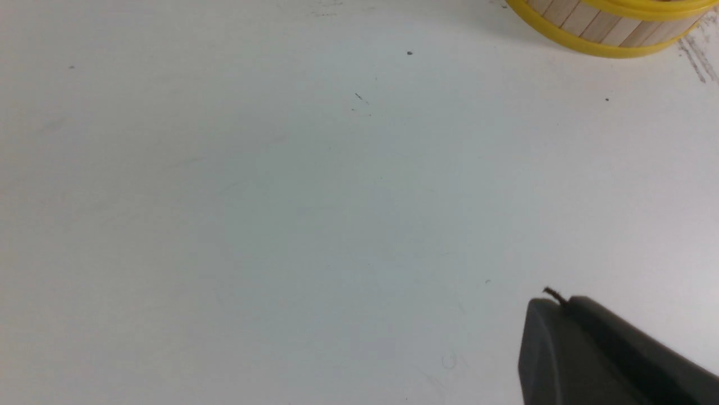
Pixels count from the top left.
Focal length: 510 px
Point (x=694, y=265) from point (x=176, y=34), distance (cm)?

Approximately 46.1 cm.

From the camera's point of view, how much farther is point (x=176, y=34) than point (x=268, y=305) (cm)?

Approximately 5.8 cm.

what is distance of point (x=532, y=197) to the camera
(Unit: cm)

Approximately 41.2 cm.

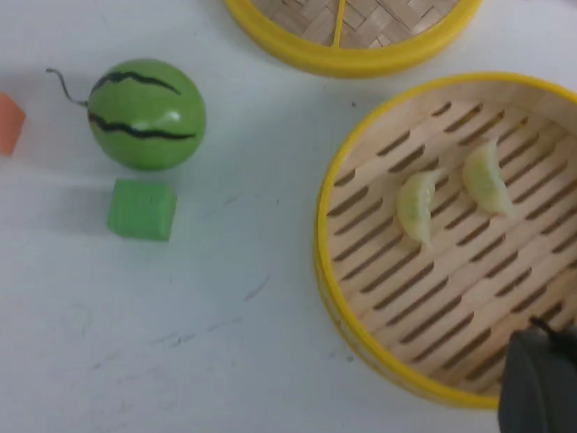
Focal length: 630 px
Point (x=60, y=270) from point (x=103, y=395), distance (cm)?

Approximately 9.3 cm.

what is distance of point (x=103, y=395) to the camera
(Unit: cm)

Approximately 42.6 cm.

